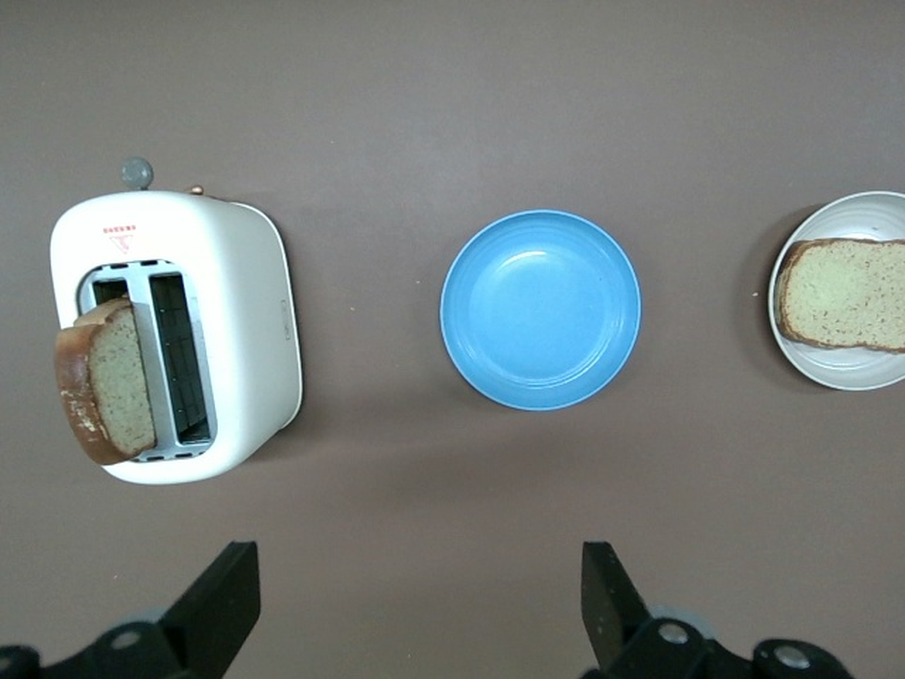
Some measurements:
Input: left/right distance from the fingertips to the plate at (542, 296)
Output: right 96 mm
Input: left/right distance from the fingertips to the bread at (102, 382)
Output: left 221 mm
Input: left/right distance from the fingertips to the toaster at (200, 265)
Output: left 176 mm
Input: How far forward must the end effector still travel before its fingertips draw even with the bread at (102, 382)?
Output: 192 mm
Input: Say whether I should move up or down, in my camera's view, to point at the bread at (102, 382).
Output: up
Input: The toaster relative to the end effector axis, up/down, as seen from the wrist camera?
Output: up 100 mm
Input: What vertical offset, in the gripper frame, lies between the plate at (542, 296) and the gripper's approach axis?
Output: up 77 mm
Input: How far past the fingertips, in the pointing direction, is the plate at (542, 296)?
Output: 401 mm
